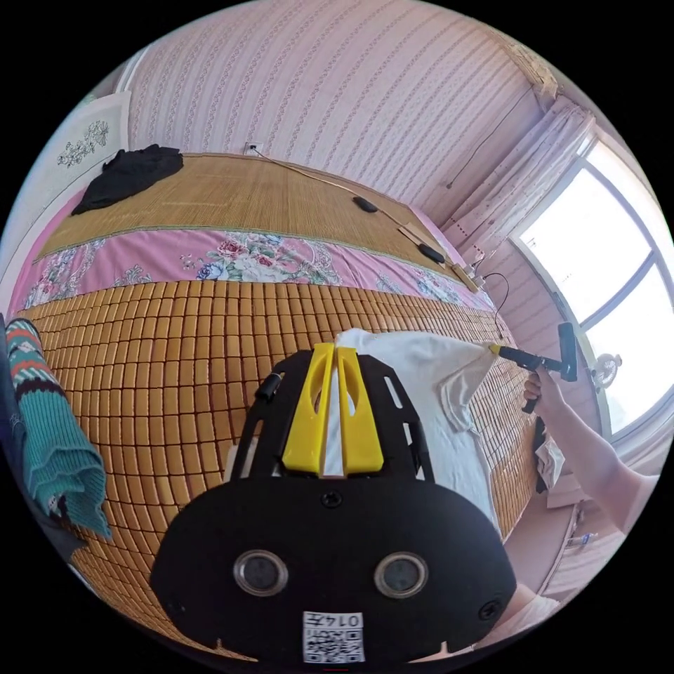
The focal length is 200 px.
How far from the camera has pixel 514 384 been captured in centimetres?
61.1

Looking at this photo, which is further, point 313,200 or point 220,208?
point 313,200

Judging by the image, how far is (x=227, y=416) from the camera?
0.216 metres

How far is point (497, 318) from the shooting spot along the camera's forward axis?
85.0cm

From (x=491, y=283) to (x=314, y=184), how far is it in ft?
4.951

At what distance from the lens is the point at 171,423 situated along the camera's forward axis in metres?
0.176

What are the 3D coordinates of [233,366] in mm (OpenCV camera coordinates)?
(-149, 31, 252)

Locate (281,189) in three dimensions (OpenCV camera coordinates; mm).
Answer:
(-217, -577, 584)

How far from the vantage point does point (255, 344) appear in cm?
28.3

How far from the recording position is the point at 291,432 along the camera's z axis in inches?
2.70

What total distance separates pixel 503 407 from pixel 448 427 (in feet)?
1.143

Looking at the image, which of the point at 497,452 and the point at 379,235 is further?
the point at 379,235

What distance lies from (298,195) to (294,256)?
0.401m

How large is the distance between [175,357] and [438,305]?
673 millimetres

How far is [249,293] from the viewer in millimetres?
319

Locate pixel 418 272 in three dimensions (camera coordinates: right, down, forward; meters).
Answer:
(0.283, -0.258, 0.649)

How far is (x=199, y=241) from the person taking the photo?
0.325m

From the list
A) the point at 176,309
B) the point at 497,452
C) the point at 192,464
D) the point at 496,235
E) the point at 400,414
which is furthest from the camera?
the point at 496,235

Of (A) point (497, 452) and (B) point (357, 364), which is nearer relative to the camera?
(B) point (357, 364)

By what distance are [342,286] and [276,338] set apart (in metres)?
0.201

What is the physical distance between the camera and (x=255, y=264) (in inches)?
14.10

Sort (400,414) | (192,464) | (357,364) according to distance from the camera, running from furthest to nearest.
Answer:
1. (192,464)
2. (357,364)
3. (400,414)

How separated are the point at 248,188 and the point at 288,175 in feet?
0.989
